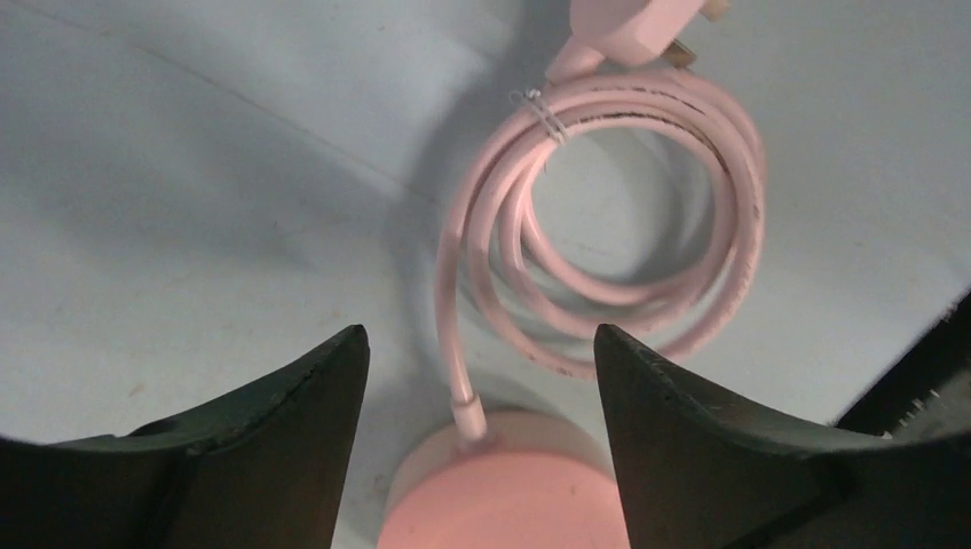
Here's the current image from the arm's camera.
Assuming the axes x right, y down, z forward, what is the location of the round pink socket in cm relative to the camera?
(1.2, 7.6, 17.0)
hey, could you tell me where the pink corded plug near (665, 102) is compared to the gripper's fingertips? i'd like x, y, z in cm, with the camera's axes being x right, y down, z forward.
(5.1, -6.6, -1.4)
